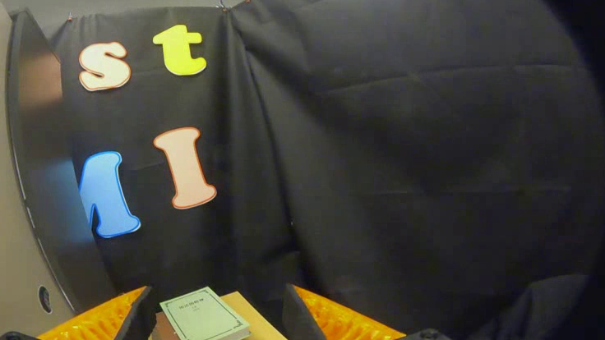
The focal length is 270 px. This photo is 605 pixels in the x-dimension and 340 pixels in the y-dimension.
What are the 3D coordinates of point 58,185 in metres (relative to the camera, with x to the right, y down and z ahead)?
(-0.428, 0.026, 0.318)

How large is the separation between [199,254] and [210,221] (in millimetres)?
133

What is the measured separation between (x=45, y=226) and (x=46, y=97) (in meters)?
0.300

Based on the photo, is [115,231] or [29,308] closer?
[29,308]

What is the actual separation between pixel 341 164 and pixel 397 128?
0.668 ft

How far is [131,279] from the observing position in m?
0.611

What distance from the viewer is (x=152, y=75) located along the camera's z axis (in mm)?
724

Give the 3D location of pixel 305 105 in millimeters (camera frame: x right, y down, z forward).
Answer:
(17, -226, 803)

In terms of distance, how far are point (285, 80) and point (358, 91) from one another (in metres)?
0.253

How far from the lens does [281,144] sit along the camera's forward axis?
809 mm

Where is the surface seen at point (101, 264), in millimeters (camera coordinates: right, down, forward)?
(-470, 269, 458)

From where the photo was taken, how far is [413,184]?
26.58 inches

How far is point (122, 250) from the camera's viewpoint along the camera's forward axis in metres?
0.604

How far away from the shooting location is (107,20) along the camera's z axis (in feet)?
2.038

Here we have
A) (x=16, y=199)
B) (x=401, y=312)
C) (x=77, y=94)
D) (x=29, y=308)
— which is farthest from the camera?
(x=401, y=312)

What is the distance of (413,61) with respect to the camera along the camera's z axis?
621mm

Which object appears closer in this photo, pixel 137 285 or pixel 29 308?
pixel 29 308

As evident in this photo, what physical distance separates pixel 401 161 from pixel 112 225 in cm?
84.0

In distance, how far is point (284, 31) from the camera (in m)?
0.796

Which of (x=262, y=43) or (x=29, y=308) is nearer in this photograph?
(x=29, y=308)

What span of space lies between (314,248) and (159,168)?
1.839ft

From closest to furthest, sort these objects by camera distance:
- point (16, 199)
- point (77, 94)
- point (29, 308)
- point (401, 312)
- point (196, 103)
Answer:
point (29, 308) < point (16, 199) < point (77, 94) < point (401, 312) < point (196, 103)

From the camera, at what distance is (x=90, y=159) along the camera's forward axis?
56.2cm
